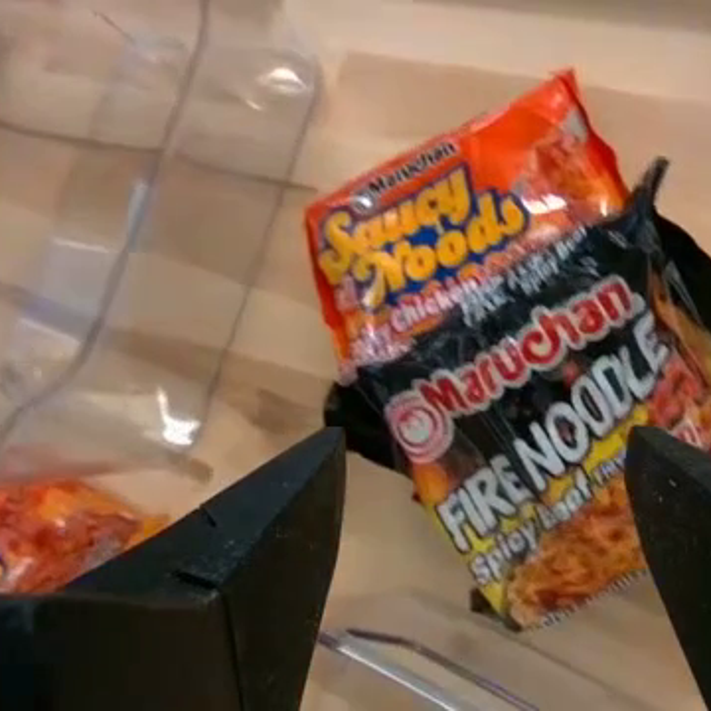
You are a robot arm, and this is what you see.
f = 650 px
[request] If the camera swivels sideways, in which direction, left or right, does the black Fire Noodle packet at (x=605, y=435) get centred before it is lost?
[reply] right
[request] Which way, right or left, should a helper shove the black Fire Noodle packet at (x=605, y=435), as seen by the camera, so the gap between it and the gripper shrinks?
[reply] left
